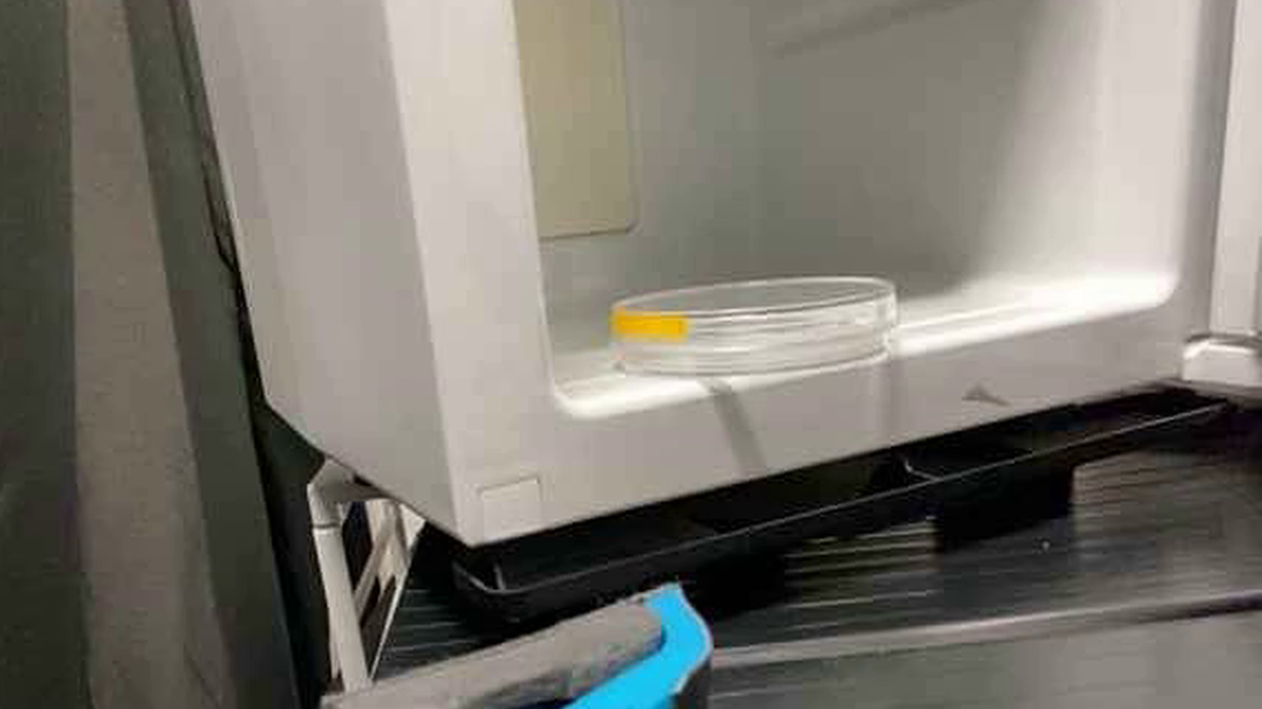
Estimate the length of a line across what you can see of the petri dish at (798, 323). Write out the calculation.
Physical size ≈ 9.1 cm
Opposite edges: (613, 338), (895, 316)
Apparent size = √((895 − 613)² + (338 − 316)²) = 283 px
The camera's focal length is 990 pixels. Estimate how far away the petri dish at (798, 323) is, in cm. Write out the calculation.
Distance = focal length × physical size / apparent size = 990 × 9.1 / 283 = 31.8 cm
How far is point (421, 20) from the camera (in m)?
0.235
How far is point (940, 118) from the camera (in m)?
0.468
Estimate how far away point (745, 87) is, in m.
0.586
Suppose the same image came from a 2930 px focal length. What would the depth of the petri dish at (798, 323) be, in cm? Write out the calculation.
Distance = focal length × physical size / apparent size = 2930 × 9.1 / 283 = 94.2 cm
